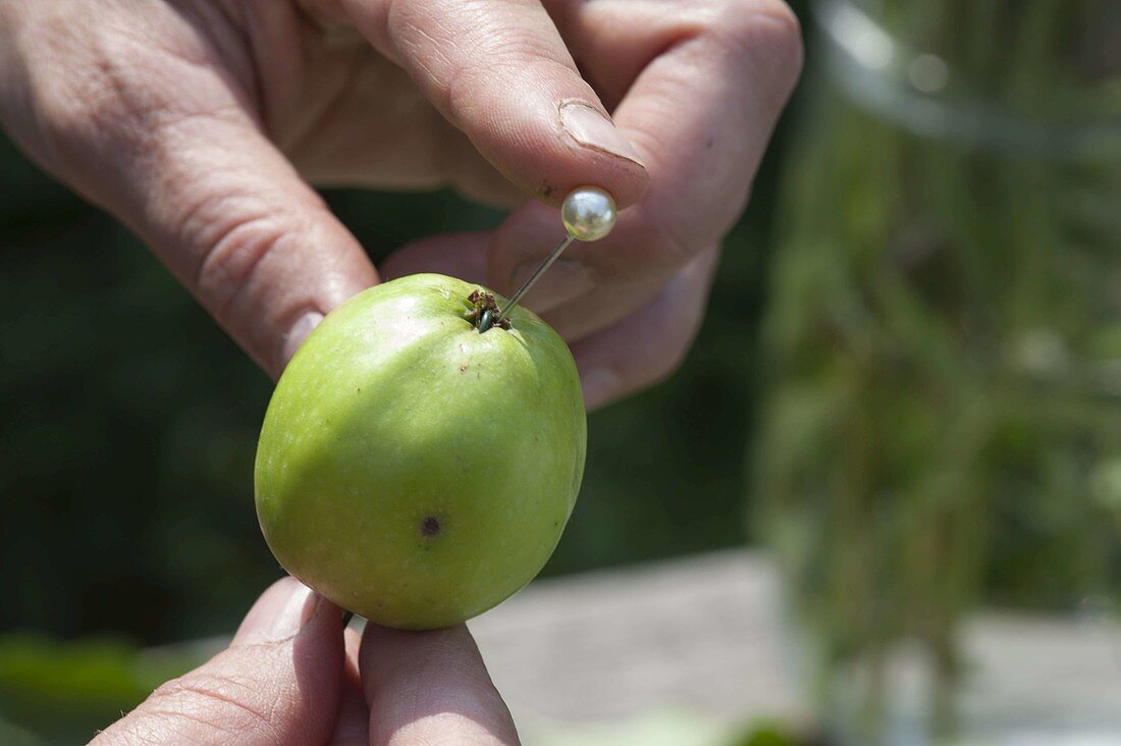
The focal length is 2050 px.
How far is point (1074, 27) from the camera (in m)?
0.408
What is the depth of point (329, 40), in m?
0.376
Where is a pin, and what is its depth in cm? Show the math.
Location: (579, 226)
Opposite edges: (483, 331), (606, 193)
Size in the image = sqrt((606 - 483)**2 + (331 - 193)**2) = 185 px
Actual size ~ 2.6 cm
Distance from the camera = focal length * actual size / size in the image = 2050 * 2.6 / 185 = 28.8 cm
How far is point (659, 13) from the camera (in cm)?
34.9
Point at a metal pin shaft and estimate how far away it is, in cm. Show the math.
Location: (536, 276)
Opposite edges: (499, 316), (572, 235)
Size in the image = sqrt((572 - 499)**2 + (316 - 235)**2) = 109 px
Actual size ~ 1.5 cm
Distance from the camera = focal length * actual size / size in the image = 2050 * 1.5 / 109 = 28.2 cm
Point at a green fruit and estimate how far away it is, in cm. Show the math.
Location: (421, 454)
Opposite edges: (347, 608), (515, 309)
Size in the image = sqrt((515 - 347)**2 + (608 - 309)**2) = 343 px
Actual size ~ 4.7 cm
Distance from the camera = focal length * actual size / size in the image = 2050 * 4.7 / 343 = 28.1 cm
